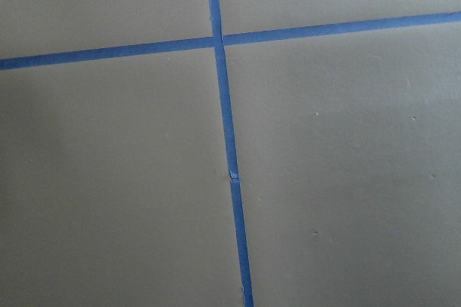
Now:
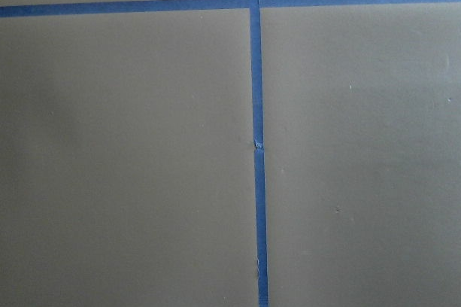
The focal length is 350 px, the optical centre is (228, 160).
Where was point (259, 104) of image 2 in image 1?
[231, 136]
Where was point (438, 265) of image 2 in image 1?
[417, 277]
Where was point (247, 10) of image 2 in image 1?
[212, 49]
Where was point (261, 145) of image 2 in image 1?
[236, 176]
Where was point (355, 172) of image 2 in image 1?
[329, 194]
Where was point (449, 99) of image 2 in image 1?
[413, 118]
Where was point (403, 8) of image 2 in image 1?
[361, 36]
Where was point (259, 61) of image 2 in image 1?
[228, 96]
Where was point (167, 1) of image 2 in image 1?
[135, 46]
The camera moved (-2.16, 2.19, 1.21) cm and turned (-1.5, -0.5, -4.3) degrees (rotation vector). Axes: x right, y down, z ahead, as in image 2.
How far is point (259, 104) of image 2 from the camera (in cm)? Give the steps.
Match in image 1: (231, 136)
Lens distortion: small
Corrected for the turn = (231, 136) rotated by (1.5, 0.5, 4.3) degrees = (236, 127)
Parallax in x = 236 − 259 = -23 px
Pixels from centre = 236 − 228 = 8 px
Depth = (focal length × move right − pixels from centre × move ahead) ÷ parallax = (350 × (-2.16) − 8 × 1.21) ÷ (-23) = (-756 − 9.68) ÷ (-23) = -765.68 ÷ (-23) = 33.3 cm
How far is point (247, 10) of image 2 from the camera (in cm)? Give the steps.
Match in image 1: (212, 49)
Lens distortion: small
Corrected for the turn = (212, 49) rotated by (1.5, 0.5, 4.3) degrees = (224, 38)
Parallax in y = 38 − 10 = 28 px
Pixels from centre = 38 − 160 = -122 px
Depth = (focal length × move down − pixels from centre × move ahead) ÷ parallax = (350 × 2.19 − (-122) × 1.21) ÷ 28 = (766.5 − (-147.62)) ÷ 28 = 914.12 ÷ 28 = 32.6 cm
